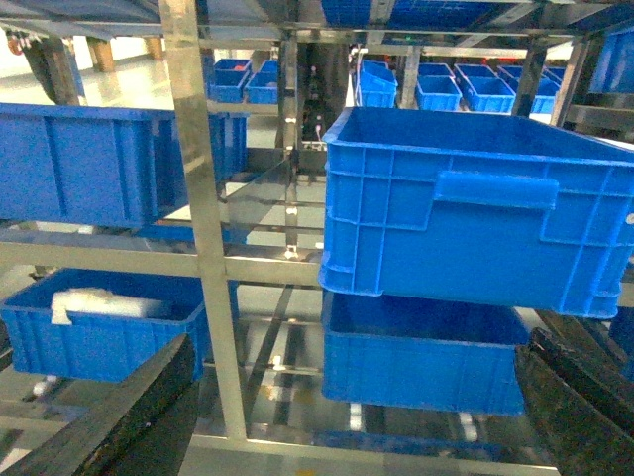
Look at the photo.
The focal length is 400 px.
the shelf post at pixel (202,248) distance from viewpoint (mm) = 557
camera-nearest of the spot at (225,426) and the spot at (340,180) = spot at (340,180)
the spot at (183,254) camera distance (mm) = 570
farther from lens, the spot at (160,155) or the crate at pixel (475,198) = spot at (160,155)
